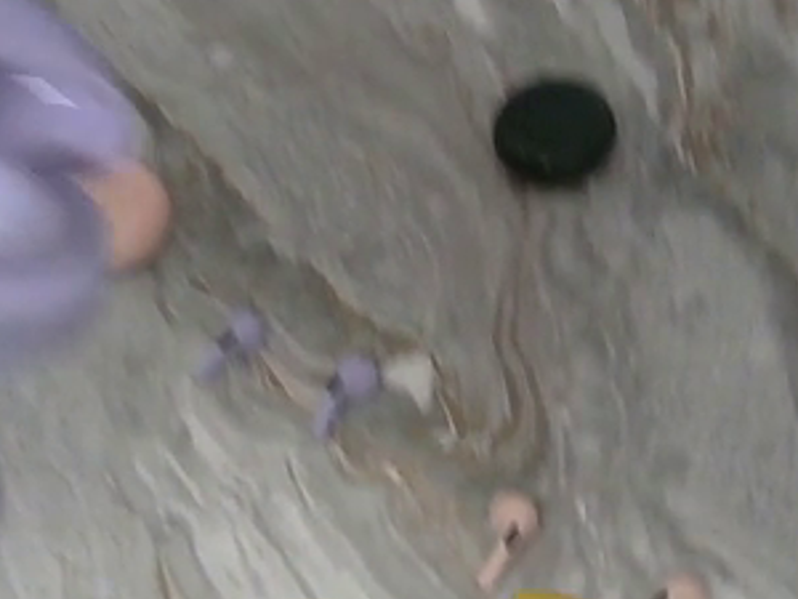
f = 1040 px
The black round disc won't move. To reach it, does the tiny lilac stemmed earbud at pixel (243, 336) go up or down in the image?

Up

Direction check: does moving the black round disc to the tiny lilac stemmed earbud mean going left or right in the image?

Left

Is the black round disc under 3 inches across?

Yes

